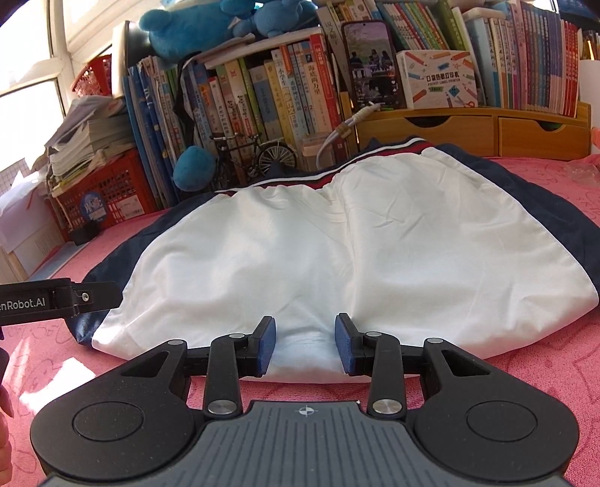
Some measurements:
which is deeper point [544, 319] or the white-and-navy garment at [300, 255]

The white-and-navy garment at [300, 255]

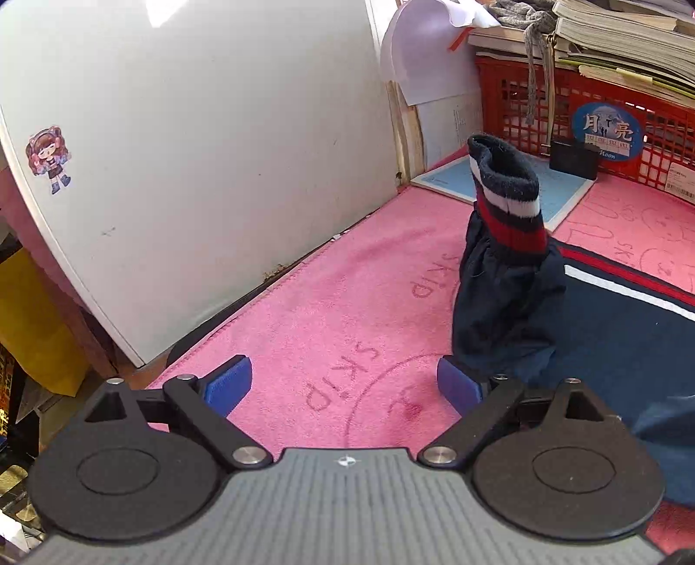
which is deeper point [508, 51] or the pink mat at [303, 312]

Point [508, 51]

